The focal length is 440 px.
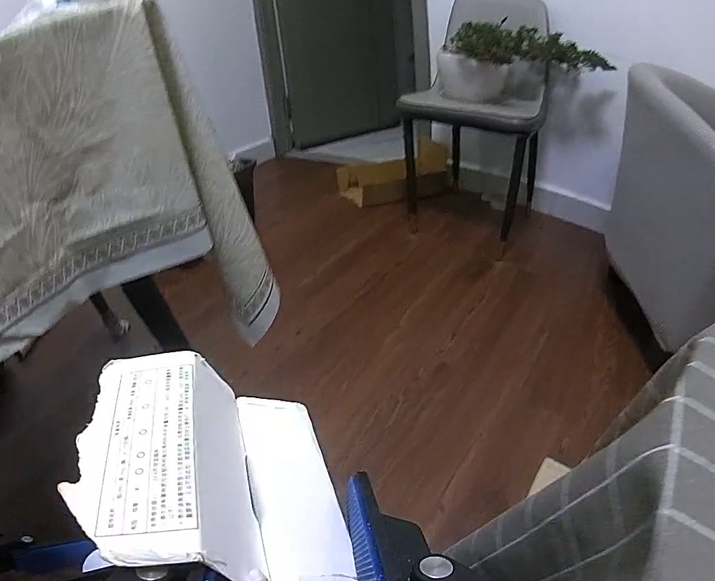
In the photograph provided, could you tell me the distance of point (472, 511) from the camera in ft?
2.093

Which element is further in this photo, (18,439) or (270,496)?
(18,439)

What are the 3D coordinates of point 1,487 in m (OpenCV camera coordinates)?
(-0.748, 0.389, 0.635)

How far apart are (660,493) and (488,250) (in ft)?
4.138

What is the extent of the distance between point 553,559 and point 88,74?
0.509m

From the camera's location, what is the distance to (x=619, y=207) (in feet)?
3.371

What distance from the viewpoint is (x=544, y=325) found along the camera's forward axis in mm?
1036

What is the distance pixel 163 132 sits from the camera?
1.241 ft

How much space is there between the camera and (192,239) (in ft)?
1.406

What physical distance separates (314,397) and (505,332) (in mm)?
485

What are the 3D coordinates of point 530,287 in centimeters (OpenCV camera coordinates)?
(48.5, -2.4, 117.5)

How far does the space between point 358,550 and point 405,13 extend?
2.920 meters

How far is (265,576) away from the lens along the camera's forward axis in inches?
3.17

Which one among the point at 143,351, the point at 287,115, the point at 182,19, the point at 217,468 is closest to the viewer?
the point at 217,468

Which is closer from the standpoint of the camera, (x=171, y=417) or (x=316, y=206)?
(x=171, y=417)

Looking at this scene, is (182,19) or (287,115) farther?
(287,115)

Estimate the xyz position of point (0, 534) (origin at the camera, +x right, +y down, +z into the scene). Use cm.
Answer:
(-20.5, 13.3, 16.1)

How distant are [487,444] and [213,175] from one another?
2.099 feet

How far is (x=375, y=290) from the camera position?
116.4 cm

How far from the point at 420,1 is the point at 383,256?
1.056 meters

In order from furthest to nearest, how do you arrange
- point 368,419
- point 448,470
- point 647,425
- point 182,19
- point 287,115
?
point 287,115 > point 182,19 > point 368,419 > point 448,470 > point 647,425

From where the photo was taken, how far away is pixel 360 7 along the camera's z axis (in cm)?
215.5

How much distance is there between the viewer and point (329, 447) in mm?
756
